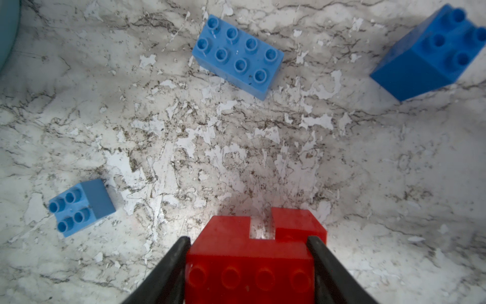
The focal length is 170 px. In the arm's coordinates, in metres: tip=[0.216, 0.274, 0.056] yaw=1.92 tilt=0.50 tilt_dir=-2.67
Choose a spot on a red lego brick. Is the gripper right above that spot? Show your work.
Red lego brick: pixel (238, 269)
Going straight down, the gripper lands at: (245, 248)
Offset right in the image ≈ 0.000 m
Offset up in the image ≈ 0.006 m (measured in the arm's xy plane; from this camera angle, the point appears below the landing spot)
Image right, in the arm's axes = (cos(yaw), sin(yaw)) = (cos(1.92), sin(1.92)) = (-0.342, 0.940)
Image up, in the arm's axes = (-sin(yaw), cos(yaw)) = (-0.940, -0.342)
Move = offset right * image right + offset up * image up = 0.000 * (-0.342, 0.940) + 0.006 * (-0.940, -0.342) = (-0.006, -0.002) m
Target = tip + move = (0.216, 0.274) + (-0.006, -0.002) = (0.210, 0.272) m
Distance to move = sqrt((-0.006)^2 + (-0.002)^2) = 0.006 m
Lined up (within 0.02 m)? 0.006 < 0.02, so yes
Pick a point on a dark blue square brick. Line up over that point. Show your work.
Dark blue square brick: pixel (228, 52)
Going straight down, the gripper lands at: (245, 248)
Offset right in the image ≈ -0.015 m
Offset up in the image ≈ 0.120 m
Image right, in the arm's axes = (cos(yaw), sin(yaw)) = (cos(1.92), sin(1.92)) = (-0.342, 0.940)
Image up, in the arm's axes = (-sin(yaw), cos(yaw)) = (-0.940, -0.342)
Move = offset right * image right + offset up * image up = -0.015 * (-0.342, 0.940) + 0.120 * (-0.940, -0.342) = (-0.108, -0.055) m
Target = tip + move = (0.216, 0.274) + (-0.108, -0.055) = (0.108, 0.219) m
Distance to move = sqrt((-0.108)^2 + (-0.055)^2) = 0.121 m
Lined up to begin with (within 0.02 m)? 0.121 >= 0.02, so no
